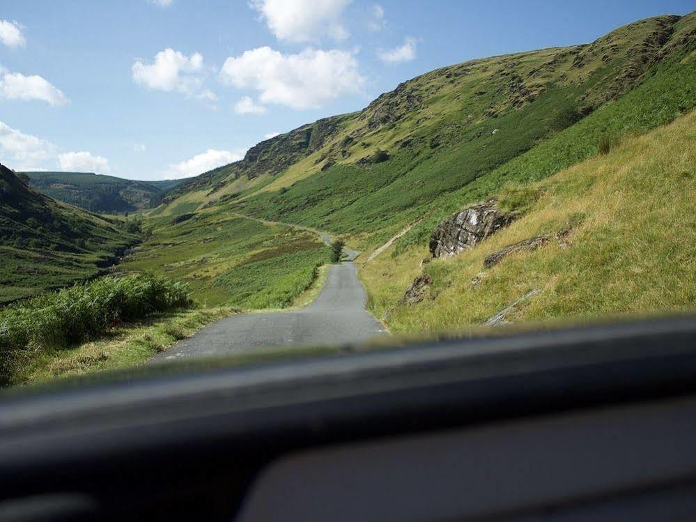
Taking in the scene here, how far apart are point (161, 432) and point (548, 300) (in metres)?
8.70

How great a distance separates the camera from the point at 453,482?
95 centimetres

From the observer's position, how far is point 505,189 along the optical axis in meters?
22.0

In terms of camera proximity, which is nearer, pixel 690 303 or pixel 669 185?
pixel 690 303

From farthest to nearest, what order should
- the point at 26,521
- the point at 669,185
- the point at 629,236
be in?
the point at 669,185
the point at 629,236
the point at 26,521

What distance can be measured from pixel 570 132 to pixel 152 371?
51.1 meters

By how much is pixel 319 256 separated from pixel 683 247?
200ft

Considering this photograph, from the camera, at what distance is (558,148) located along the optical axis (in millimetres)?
36375

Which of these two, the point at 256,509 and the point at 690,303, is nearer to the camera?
the point at 256,509

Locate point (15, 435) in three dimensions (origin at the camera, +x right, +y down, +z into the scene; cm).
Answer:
(-62, 33, 84)

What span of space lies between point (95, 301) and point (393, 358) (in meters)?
13.3

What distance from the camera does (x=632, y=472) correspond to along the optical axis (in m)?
1.00

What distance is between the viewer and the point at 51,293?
12.9 m

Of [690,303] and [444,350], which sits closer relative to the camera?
[444,350]

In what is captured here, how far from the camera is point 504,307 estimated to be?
33.1ft

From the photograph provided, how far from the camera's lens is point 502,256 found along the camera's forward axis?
1346 centimetres

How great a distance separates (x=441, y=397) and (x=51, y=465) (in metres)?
0.77

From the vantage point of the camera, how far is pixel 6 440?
0.83m

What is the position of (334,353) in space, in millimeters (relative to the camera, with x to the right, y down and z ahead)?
(-36, 242, 1178)

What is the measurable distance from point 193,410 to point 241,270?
7934cm

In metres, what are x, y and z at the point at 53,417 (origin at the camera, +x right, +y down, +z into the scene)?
(-0.58, 0.31, 0.89)

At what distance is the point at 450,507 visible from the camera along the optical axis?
0.92 m

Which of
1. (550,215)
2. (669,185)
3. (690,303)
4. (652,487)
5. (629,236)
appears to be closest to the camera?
(652,487)
